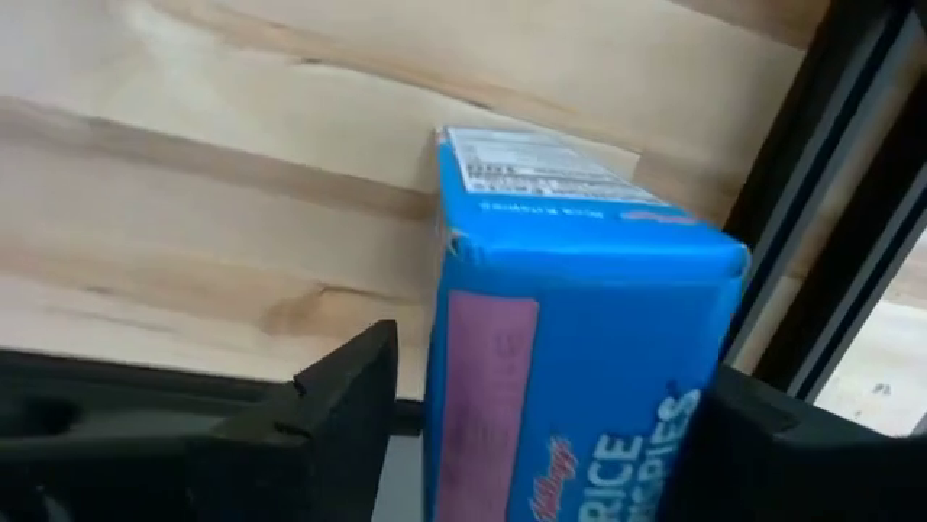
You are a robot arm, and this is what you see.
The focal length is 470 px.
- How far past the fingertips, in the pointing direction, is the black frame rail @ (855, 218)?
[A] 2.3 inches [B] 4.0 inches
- [B] 4.0 inches
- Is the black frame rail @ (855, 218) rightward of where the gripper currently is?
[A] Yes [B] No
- [A] Yes
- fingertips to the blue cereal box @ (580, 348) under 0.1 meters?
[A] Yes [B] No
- [A] Yes
